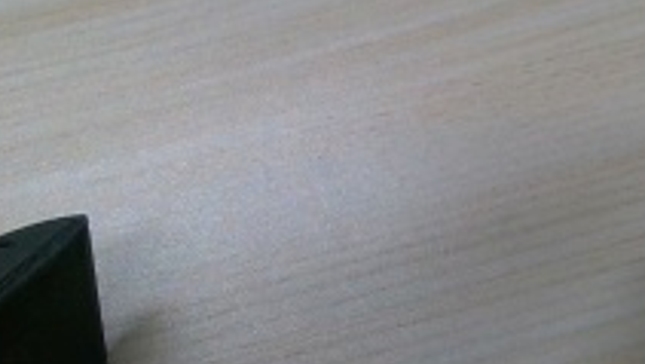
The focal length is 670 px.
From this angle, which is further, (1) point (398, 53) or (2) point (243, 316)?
(1) point (398, 53)

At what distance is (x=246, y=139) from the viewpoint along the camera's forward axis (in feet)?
0.39

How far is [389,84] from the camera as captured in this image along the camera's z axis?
0.403 feet

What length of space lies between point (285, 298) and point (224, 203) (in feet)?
0.07

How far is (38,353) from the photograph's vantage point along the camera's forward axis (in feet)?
0.24

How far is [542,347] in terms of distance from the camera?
0.10 m

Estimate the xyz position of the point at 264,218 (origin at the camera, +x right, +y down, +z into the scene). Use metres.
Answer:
(-0.009, 0.006, 0.111)

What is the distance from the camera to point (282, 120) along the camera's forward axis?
120mm

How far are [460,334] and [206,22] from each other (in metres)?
0.08

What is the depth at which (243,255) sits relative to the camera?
109 mm

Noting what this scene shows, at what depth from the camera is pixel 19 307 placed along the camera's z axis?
0.07 meters

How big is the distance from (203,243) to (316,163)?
2.3cm

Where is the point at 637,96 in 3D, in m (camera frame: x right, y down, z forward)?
(0.058, -0.016, 0.119)

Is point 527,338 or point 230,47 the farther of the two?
point 230,47

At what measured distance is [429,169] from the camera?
11.4cm

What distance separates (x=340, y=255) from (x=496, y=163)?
0.03 meters

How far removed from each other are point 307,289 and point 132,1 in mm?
70

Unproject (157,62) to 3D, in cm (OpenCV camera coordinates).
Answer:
(-3.1, -2.2, 12.8)

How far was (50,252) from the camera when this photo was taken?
3.03 inches

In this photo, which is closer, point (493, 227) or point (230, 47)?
point (493, 227)

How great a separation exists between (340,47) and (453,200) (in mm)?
38
